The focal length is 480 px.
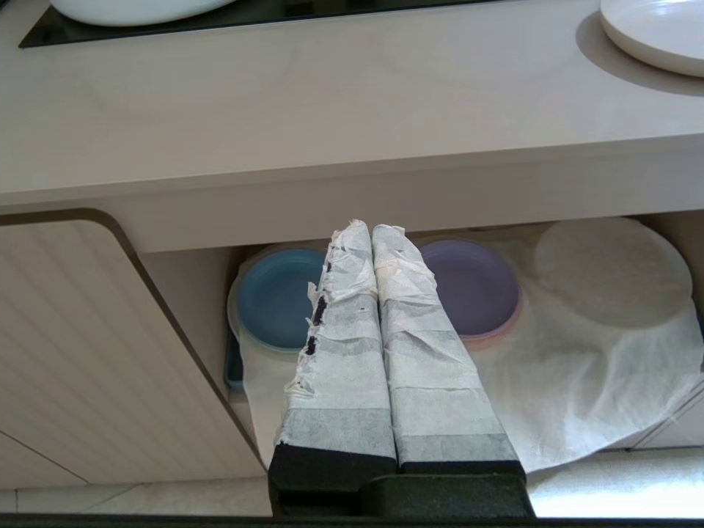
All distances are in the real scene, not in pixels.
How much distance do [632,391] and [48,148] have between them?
87.7 cm

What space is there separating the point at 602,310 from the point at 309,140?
611 mm

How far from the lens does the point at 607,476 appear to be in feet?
3.52

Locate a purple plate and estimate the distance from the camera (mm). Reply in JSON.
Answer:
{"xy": [474, 286], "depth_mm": 827}

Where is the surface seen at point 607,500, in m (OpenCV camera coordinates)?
(0.552, 0.512, 1.039)

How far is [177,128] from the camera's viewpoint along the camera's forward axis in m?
0.44

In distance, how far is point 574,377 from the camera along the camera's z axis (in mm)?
770

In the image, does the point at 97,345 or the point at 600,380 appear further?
the point at 600,380

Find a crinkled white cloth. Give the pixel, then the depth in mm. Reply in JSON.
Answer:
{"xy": [580, 388], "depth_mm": 773}

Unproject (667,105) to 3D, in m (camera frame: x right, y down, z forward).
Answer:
(0.275, -0.138, 0.427)

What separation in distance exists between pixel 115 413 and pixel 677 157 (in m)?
0.81

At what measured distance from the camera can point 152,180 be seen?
0.40m

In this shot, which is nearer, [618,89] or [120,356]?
[618,89]

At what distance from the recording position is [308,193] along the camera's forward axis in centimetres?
41.8

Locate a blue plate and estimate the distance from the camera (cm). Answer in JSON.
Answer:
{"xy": [275, 298], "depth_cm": 83.1}

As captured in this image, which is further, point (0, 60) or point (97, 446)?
point (97, 446)

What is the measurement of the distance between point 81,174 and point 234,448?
0.65 meters

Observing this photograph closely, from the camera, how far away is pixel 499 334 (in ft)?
2.52

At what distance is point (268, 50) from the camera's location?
526mm

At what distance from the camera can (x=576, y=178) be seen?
0.43 metres
